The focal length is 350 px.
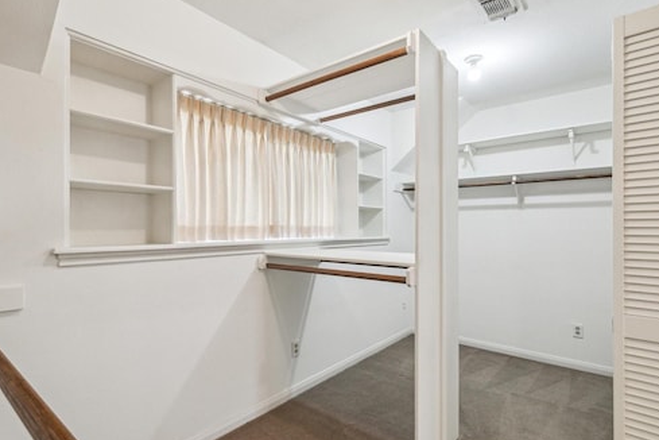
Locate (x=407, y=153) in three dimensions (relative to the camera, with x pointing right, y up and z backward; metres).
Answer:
(0.87, 0.75, -4.10)

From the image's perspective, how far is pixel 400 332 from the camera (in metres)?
4.16

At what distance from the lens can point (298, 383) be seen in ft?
8.92

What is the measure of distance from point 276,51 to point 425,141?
156 cm

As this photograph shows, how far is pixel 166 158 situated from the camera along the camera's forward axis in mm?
1967

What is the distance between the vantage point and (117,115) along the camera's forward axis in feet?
6.31

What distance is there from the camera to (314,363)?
2887 millimetres

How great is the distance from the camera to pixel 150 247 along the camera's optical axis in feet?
5.88

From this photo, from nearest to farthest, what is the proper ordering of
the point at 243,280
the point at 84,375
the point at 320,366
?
the point at 84,375 → the point at 243,280 → the point at 320,366

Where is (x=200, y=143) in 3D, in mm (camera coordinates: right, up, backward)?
(-816, 471, -2189)

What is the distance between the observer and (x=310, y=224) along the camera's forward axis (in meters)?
3.01

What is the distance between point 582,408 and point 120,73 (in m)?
3.76

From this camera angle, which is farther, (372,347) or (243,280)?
(372,347)

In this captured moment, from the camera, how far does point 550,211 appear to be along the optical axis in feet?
11.6

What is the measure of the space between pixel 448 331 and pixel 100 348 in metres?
1.82

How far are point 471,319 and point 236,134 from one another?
319 centimetres

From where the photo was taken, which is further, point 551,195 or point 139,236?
point 551,195

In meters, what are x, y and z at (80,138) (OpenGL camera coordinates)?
(-1.28, 0.41, -1.76)

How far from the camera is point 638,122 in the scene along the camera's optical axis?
4.55 ft

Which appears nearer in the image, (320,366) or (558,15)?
(558,15)

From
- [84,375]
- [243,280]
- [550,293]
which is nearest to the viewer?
[84,375]

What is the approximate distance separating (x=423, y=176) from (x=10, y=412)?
6.84ft

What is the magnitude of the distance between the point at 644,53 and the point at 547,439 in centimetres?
215
